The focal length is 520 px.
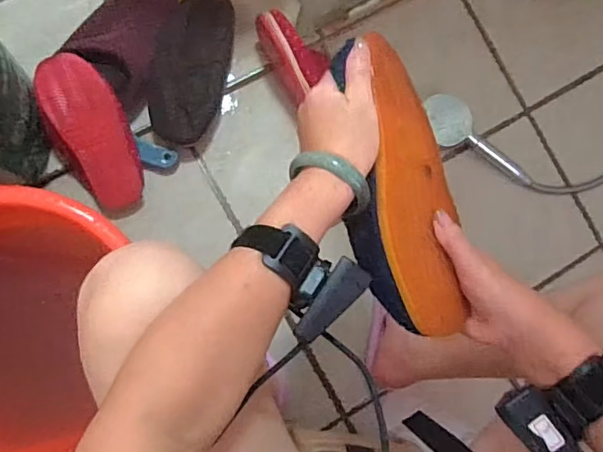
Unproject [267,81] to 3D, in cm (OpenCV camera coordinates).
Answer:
(-6.0, -25.5, 91.1)

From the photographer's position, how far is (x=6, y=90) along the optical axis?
63.0 cm

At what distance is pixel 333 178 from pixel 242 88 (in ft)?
1.86

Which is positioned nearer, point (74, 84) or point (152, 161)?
point (74, 84)

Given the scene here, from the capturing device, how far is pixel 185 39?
0.80m

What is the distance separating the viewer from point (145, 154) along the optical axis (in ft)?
2.74

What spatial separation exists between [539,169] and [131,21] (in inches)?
30.70

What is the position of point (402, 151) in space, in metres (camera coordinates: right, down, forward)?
(0.084, -0.062, 0.427)

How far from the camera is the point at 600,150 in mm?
1010

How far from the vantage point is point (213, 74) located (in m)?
0.85

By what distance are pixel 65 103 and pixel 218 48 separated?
255mm

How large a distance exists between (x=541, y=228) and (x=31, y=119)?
878 millimetres

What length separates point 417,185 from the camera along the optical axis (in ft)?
1.42

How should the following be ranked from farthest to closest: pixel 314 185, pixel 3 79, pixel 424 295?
pixel 3 79 > pixel 424 295 > pixel 314 185

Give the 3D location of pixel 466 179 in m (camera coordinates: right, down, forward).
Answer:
(0.307, -0.086, 0.962)

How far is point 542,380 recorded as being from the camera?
1.379 feet

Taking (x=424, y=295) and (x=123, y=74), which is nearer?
(x=424, y=295)

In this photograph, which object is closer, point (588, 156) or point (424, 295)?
point (424, 295)

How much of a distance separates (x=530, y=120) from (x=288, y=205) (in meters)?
0.78

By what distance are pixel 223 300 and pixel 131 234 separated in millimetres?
562

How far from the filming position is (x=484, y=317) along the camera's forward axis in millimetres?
439

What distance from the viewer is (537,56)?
1012mm

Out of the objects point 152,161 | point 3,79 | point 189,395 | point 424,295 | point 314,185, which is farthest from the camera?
point 152,161
